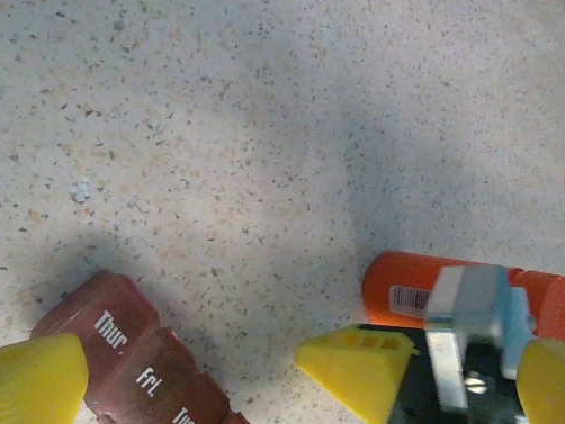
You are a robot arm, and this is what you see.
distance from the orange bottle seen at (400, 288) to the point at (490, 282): 0.116 m
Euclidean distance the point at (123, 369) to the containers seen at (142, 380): 0.011 m
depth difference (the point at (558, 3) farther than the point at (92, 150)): 0.306 m
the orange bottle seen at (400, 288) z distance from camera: 0.265 m
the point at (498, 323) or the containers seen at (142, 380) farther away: the containers seen at (142, 380)
